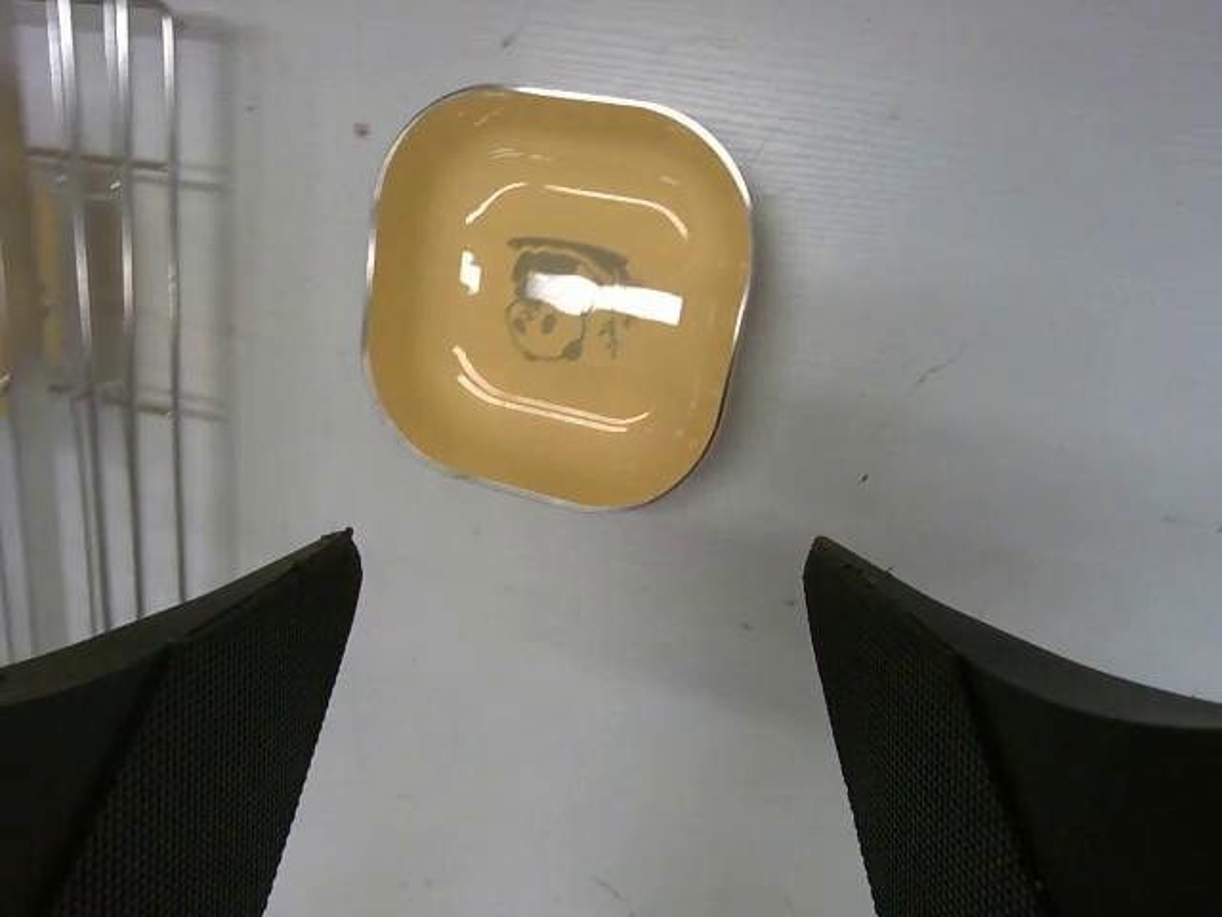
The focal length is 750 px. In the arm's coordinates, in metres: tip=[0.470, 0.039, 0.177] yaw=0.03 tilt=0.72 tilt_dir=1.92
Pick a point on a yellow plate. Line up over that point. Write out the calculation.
Yellow plate: at (562, 237)
Going straight down, the gripper lands at: (690, 443)
Error right in the picture: about -0.058 m
Error up in the picture: about 0.076 m
Picture right, in the arm's axes = (cos(yaw), sin(yaw)) = (cos(0.03), sin(0.03)) = (1.000, 0.030)
Picture up, in the arm's axes = (-sin(yaw), cos(yaw)) = (-0.030, 1.000)
Move = error right * picture right + error up * picture up = -0.058 * (1.000, 0.030) + 0.076 * (-0.030, 1.000) = (-0.060, 0.074) m
New position = tip + move = (0.470, 0.039) + (-0.060, 0.074) = (0.410, 0.113) m
Length of the move = sqrt((-0.060)^2 + 0.074^2) = 0.095 m
Already lined up (within 0.02 m)? 0.095 >= 0.02, so no
